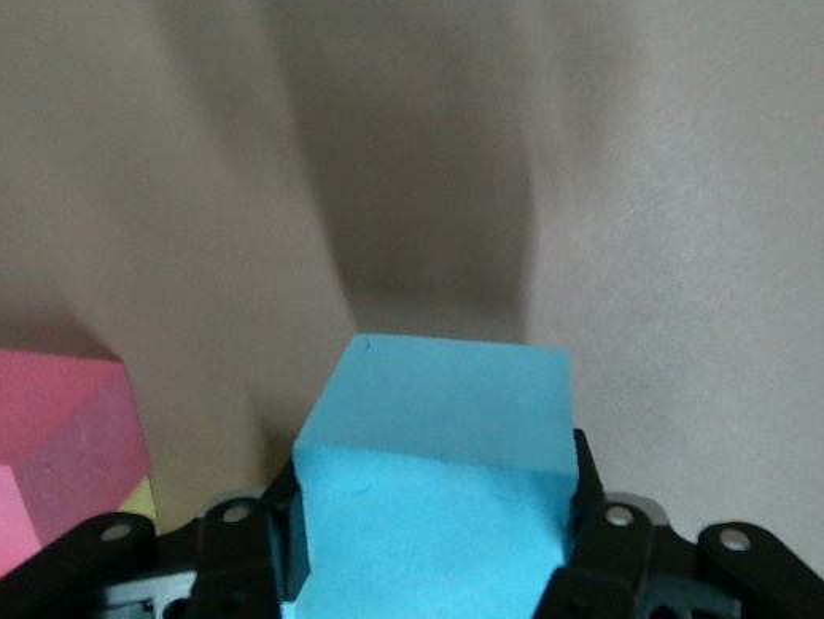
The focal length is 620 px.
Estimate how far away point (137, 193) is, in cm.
22.3
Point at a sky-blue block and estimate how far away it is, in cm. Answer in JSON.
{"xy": [436, 451], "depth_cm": 12.5}
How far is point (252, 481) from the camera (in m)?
0.28
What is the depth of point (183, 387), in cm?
25.9
